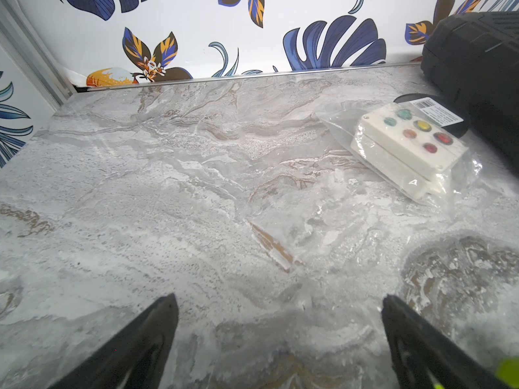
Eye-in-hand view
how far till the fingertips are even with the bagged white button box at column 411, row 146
12.2 cm.
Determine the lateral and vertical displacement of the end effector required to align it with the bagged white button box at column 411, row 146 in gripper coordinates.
Right 11.5 cm, up 3.0 cm.
